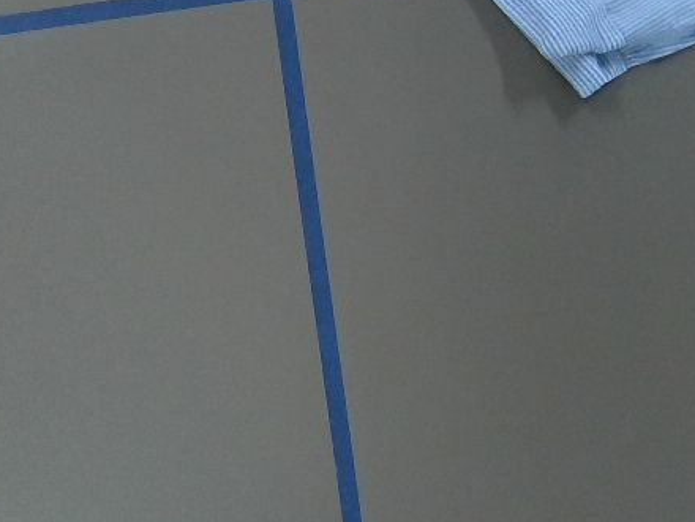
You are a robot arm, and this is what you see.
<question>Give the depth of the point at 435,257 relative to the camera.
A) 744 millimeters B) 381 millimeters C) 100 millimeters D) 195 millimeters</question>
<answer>B</answer>
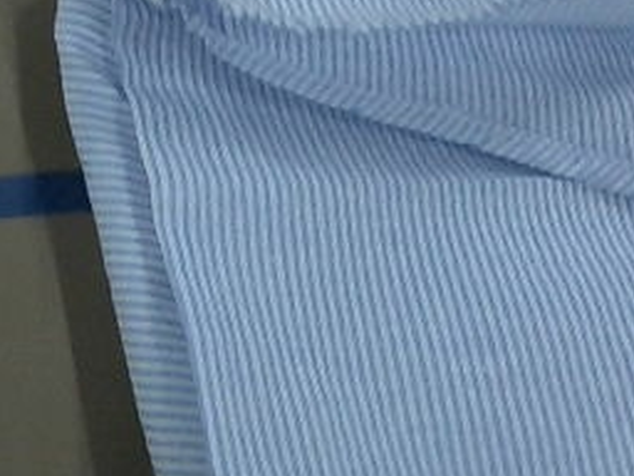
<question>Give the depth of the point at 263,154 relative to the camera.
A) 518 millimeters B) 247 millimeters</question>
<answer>B</answer>
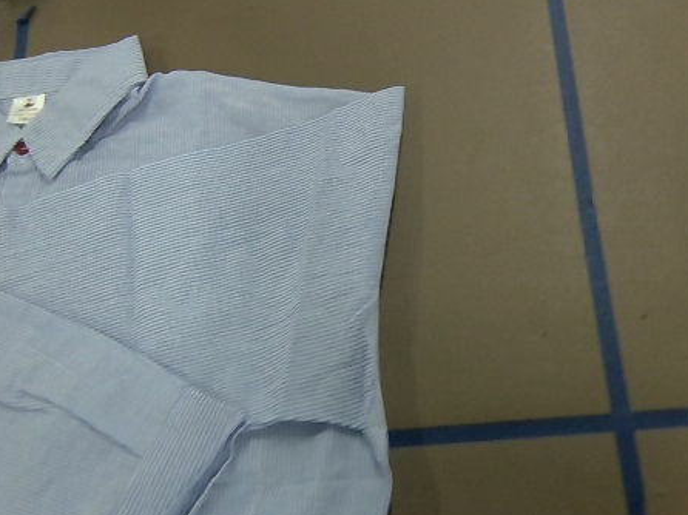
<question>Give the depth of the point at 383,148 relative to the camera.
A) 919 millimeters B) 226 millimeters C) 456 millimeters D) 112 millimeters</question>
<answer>C</answer>
